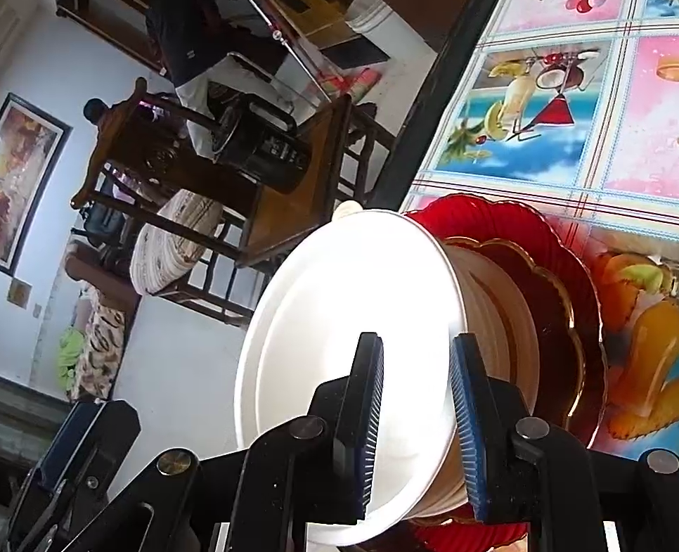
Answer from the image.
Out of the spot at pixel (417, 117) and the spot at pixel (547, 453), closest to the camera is the spot at pixel (547, 453).
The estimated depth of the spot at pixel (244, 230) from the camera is 1.217 m.
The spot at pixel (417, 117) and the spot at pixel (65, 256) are 4.618 m apart.
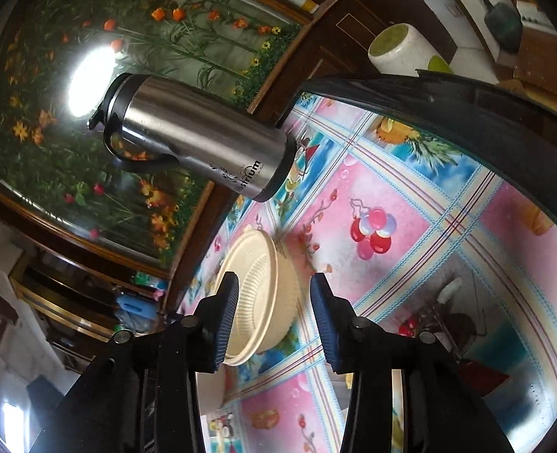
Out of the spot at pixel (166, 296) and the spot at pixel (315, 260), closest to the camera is the spot at pixel (315, 260).
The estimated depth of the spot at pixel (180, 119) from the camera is 0.251 m.
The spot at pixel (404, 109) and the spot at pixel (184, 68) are 1.110 m apart.
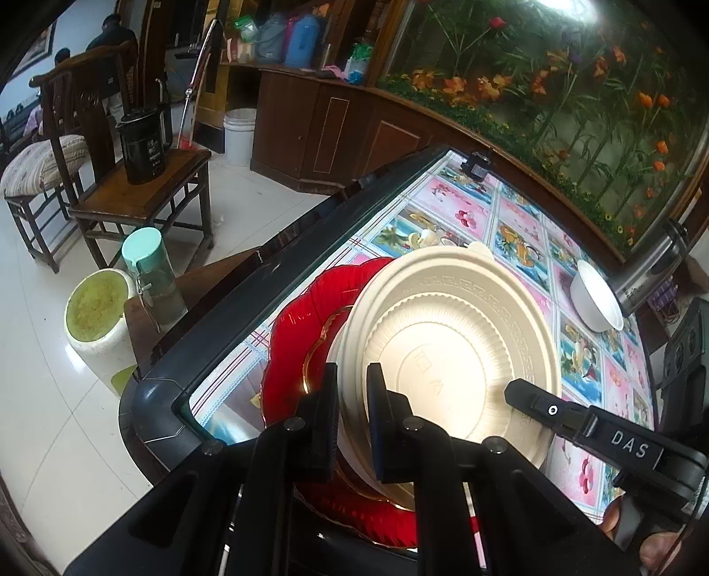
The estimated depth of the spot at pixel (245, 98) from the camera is 1.404 m.
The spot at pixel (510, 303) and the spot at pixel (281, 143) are 1.557 m apart.
